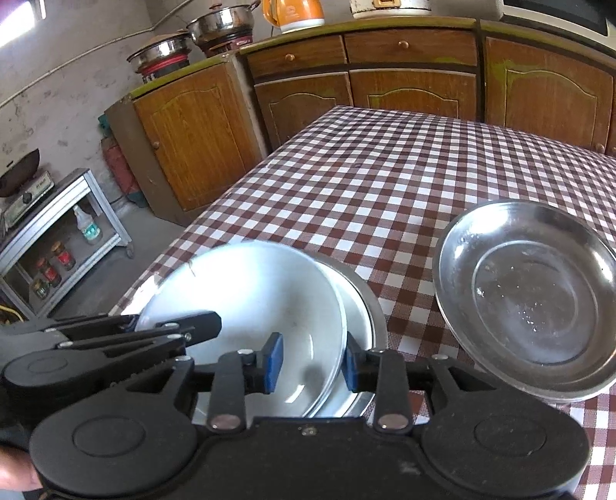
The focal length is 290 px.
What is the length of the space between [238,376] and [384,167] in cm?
37.6

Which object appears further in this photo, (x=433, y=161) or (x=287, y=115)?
(x=287, y=115)

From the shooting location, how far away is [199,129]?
3.015 ft

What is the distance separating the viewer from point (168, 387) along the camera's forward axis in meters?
0.066

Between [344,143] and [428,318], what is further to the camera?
[344,143]

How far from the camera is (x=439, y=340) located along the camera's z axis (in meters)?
0.198

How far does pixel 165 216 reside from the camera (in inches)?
52.45

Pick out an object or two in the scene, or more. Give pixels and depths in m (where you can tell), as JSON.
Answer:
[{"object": "steel bowl", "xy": [375, 315]}, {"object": "metal shelf", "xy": [69, 239], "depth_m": 1.140}, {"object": "shallow steel plate", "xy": [531, 300], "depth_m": 0.191}]

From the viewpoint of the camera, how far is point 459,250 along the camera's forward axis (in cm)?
23.4

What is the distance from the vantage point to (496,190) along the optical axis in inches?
11.97

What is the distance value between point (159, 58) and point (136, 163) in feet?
1.693

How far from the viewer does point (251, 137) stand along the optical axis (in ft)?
3.281

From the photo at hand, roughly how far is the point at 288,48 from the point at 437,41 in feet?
1.494

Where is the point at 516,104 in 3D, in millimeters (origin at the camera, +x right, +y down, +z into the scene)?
(519, -411, 483)

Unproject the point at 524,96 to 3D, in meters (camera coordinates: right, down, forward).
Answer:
(0.532, -0.425, 0.454)

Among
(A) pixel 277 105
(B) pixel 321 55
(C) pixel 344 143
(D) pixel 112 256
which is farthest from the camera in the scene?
(D) pixel 112 256

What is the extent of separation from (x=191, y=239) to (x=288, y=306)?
8.71 inches

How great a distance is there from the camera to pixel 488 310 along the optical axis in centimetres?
20.1
